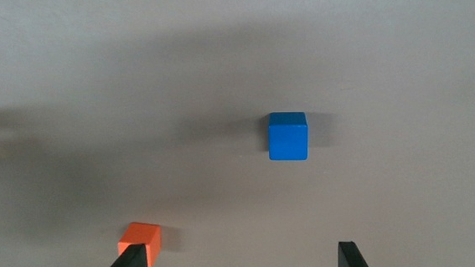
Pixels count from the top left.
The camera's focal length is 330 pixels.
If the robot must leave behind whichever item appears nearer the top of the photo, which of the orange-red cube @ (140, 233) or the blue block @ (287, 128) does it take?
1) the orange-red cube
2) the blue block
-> 1)
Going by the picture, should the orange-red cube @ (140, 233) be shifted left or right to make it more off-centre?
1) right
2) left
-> 2)
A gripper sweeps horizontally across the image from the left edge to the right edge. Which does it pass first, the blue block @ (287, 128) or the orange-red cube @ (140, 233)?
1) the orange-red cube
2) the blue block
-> 1)
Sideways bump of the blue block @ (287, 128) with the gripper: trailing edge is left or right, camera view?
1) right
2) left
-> 2)
